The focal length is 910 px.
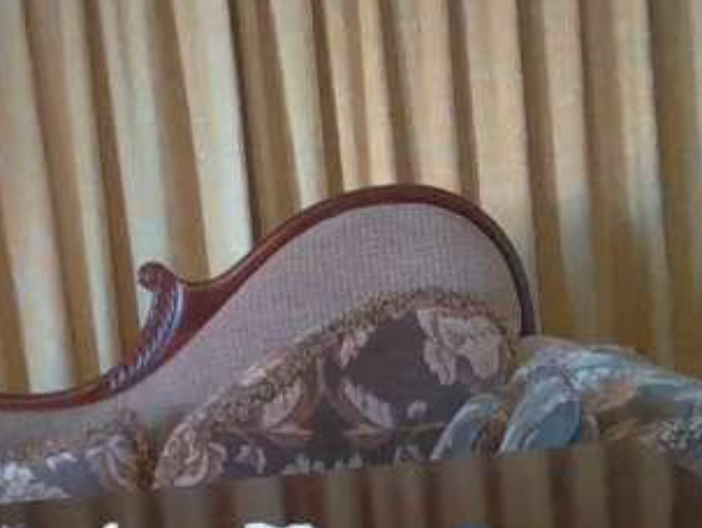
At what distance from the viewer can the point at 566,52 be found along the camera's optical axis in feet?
8.684

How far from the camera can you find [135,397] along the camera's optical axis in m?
1.933

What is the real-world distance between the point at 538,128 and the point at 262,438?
134.6 cm

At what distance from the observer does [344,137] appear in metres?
2.593

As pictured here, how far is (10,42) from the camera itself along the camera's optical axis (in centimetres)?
240.7

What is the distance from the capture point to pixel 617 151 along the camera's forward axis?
2687 mm

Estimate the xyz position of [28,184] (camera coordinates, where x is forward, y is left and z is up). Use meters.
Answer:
(2.425, 0.886, 0.224)

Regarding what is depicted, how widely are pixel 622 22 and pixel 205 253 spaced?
129.8 centimetres

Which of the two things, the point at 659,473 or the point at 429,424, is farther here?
the point at 429,424

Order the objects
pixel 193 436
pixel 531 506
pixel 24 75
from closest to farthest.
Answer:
1. pixel 531 506
2. pixel 193 436
3. pixel 24 75

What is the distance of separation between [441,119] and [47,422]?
4.514ft

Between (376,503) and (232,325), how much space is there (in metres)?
1.259

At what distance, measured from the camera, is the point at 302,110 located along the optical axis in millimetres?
2553

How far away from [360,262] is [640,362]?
598 mm

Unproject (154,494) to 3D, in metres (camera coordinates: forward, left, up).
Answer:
(0.787, 0.176, -0.207)

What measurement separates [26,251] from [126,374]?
2.206ft

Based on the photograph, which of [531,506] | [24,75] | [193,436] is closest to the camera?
[531,506]

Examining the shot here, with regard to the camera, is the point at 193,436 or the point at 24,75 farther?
the point at 24,75

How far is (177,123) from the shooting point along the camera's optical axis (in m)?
2.476

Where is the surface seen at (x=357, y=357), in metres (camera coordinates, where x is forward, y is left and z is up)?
(1.750, -0.010, -0.180)

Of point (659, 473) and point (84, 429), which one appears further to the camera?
point (84, 429)

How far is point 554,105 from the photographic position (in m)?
2.648

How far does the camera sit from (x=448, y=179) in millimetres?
2620
